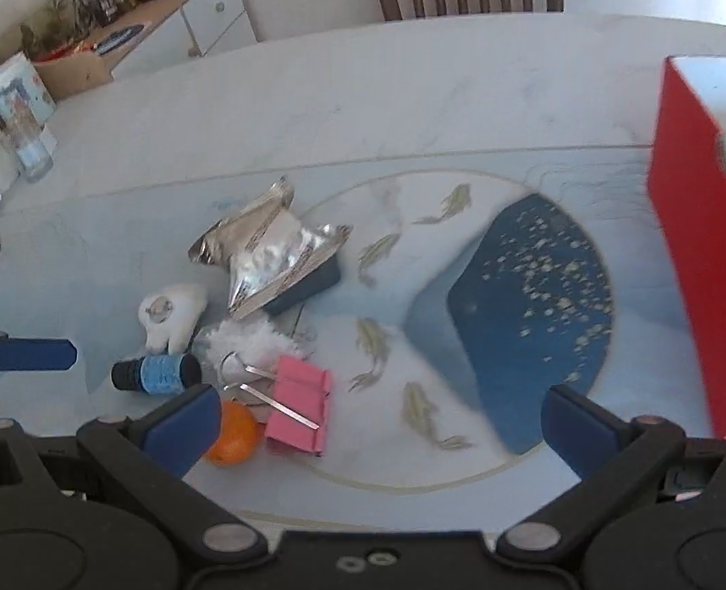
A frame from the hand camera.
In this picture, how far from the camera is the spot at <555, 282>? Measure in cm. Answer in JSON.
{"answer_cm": 28.7}
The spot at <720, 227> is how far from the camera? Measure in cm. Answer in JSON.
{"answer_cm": 20.0}
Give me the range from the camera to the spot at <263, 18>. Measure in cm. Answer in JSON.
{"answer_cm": 116.3}
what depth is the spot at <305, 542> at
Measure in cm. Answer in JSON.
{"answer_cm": 5.9}
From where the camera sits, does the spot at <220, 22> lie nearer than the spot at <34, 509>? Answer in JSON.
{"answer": false}
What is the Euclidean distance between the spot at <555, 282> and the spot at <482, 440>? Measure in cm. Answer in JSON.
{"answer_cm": 10.7}
